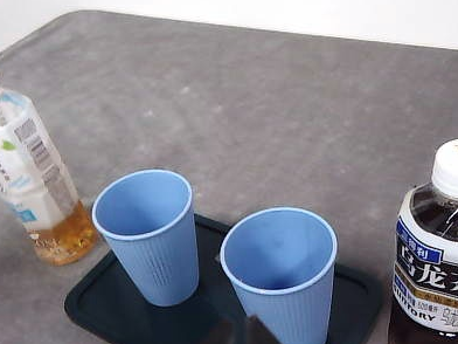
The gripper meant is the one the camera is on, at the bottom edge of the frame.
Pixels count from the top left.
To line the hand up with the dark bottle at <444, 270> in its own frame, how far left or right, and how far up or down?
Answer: 10.7 cm right, 5.7 cm down
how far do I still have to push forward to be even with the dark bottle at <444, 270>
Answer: 14.0 cm
